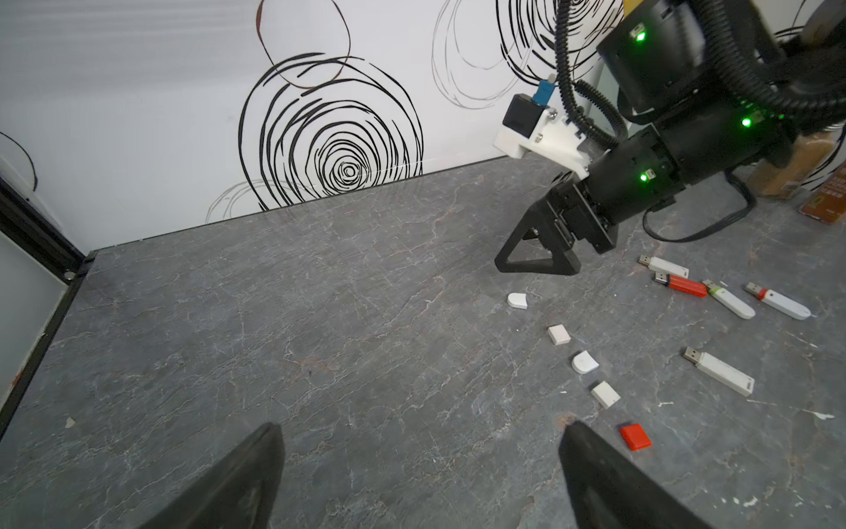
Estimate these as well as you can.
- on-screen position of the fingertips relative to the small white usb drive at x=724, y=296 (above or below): below
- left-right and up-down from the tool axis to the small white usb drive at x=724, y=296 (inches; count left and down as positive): -14.3, 3.9
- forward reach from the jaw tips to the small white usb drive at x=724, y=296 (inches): 9.3
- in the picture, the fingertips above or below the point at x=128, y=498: above
